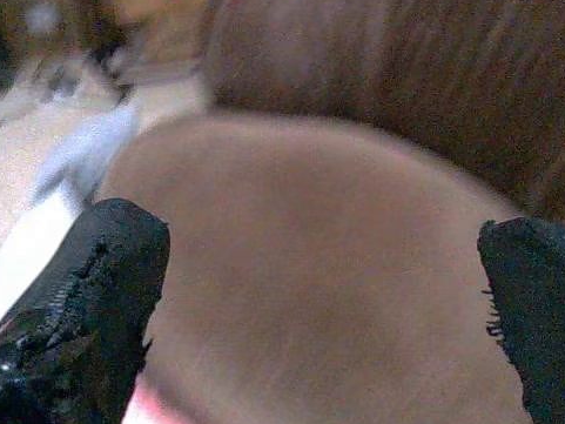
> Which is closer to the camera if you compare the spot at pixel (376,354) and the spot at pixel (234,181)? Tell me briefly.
I'd say the spot at pixel (376,354).
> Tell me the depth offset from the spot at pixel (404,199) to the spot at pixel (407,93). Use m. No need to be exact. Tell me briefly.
By about 0.14 m.
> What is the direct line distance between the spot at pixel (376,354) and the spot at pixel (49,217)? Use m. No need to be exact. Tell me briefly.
0.42 m
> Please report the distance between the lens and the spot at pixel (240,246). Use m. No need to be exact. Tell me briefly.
0.50 m or so.
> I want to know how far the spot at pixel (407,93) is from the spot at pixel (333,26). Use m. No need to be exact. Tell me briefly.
Best guess: 0.16 m.
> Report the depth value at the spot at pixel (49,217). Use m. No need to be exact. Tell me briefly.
0.58 m.
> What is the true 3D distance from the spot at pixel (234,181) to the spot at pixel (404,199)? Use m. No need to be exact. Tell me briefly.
About 0.21 m apart.
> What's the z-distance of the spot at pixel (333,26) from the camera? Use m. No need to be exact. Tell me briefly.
0.75 m, roughly.
